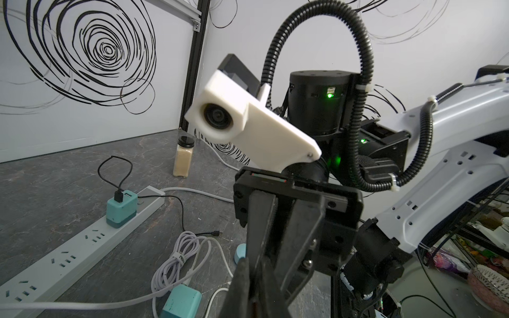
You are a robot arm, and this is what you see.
**To get the teal charger at (121,211) out of the picture by the shortest sideways route, do I slide it right or left?**
left

**If the teal charger at (121,211) is to end up where the white power strip at (43,282) is now, must it go left or right in the camera view?**
left

**If this photo were cropped to just its left half, would most of the white power strip at (43,282) survive the crop?**
yes

